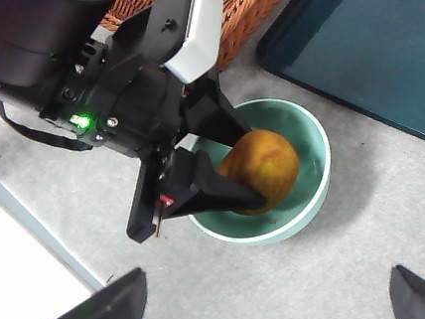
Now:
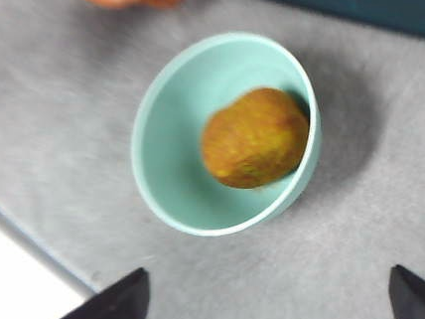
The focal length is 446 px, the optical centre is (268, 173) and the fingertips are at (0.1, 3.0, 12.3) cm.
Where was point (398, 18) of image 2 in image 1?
[392, 115]
